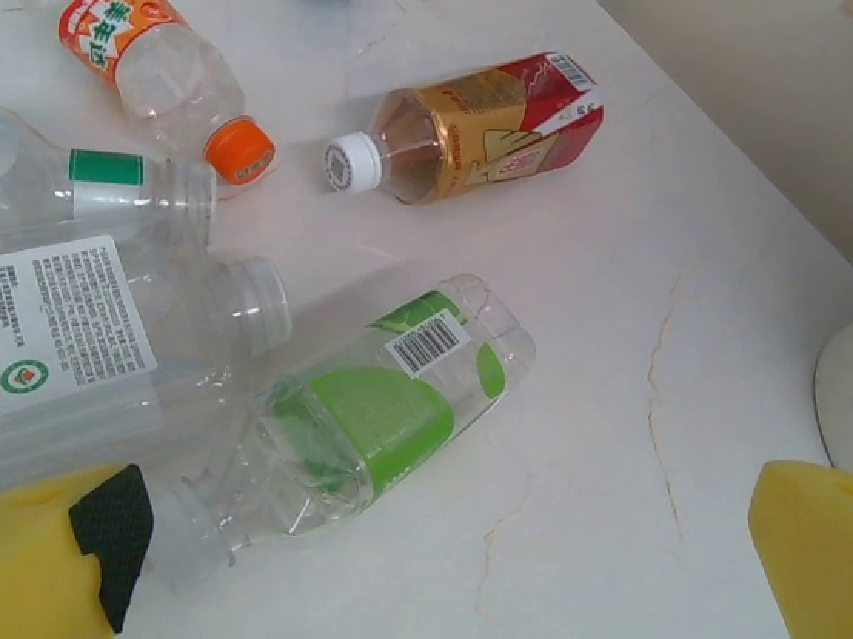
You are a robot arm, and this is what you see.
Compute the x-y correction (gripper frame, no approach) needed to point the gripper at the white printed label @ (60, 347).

126mm to the left; 37mm down

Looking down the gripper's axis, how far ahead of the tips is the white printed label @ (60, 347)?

96mm

